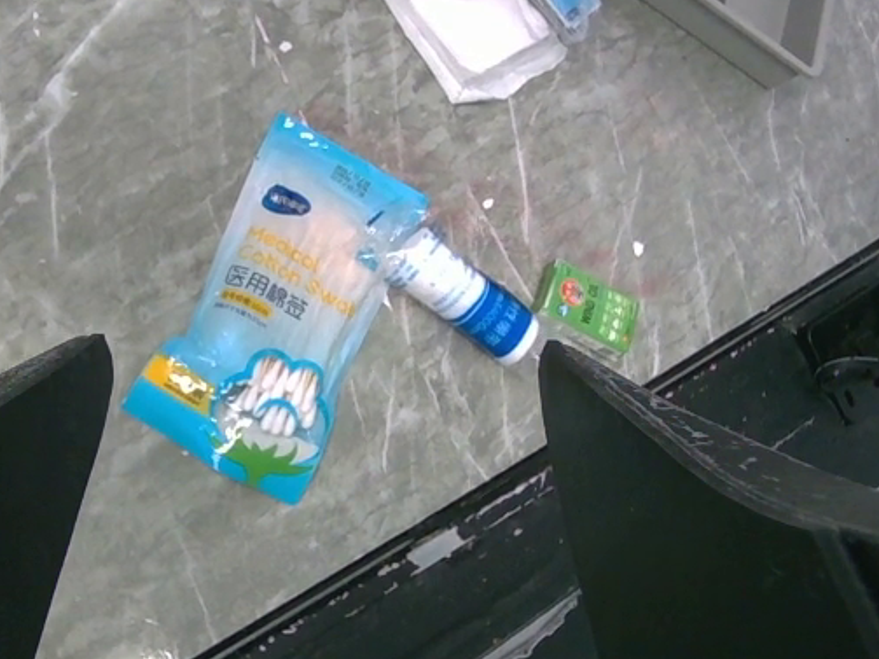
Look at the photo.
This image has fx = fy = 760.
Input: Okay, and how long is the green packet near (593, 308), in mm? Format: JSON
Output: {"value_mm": 59}
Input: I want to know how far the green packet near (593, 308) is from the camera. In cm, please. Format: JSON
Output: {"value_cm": 41.6}
